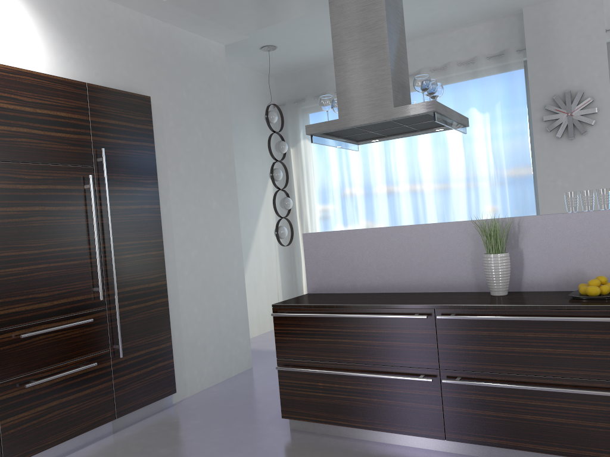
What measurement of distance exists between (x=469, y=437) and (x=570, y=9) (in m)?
4.67

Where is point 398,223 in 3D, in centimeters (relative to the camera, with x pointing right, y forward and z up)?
(118, 666, 6)

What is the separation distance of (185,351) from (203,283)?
610 mm

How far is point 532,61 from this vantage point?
224 inches

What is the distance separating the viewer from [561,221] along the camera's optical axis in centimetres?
303

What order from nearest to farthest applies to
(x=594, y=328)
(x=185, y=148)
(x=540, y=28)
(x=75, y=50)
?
(x=594, y=328) < (x=75, y=50) < (x=185, y=148) < (x=540, y=28)

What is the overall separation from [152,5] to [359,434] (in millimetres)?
3540

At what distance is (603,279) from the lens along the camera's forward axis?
9.05 feet

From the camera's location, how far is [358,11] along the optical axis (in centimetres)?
367

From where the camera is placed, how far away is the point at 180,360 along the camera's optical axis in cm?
440

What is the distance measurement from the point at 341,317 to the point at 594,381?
54.4 inches

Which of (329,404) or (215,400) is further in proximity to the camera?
(215,400)

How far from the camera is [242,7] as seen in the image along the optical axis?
14.3ft

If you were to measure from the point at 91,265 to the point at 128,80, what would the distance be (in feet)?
4.93

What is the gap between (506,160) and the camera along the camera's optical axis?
5.97 m

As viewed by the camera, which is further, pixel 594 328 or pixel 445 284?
pixel 445 284

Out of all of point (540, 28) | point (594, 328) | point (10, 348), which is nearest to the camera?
point (594, 328)

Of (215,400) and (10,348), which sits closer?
(10,348)

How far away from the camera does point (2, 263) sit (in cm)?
314

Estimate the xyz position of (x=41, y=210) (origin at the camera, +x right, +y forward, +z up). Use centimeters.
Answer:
(-168, 338, 11)

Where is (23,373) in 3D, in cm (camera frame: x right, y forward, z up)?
(-170, 320, -88)

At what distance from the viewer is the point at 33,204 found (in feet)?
10.9

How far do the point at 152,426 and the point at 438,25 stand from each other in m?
5.07
